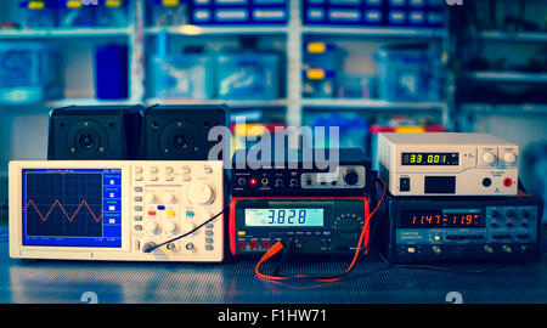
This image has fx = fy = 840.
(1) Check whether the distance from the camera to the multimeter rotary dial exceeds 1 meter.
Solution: Yes.
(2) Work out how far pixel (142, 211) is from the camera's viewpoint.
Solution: Roughly 1.48 meters.
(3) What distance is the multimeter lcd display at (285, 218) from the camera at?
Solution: Roughly 1.47 meters.
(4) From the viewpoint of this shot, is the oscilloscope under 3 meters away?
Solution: Yes.
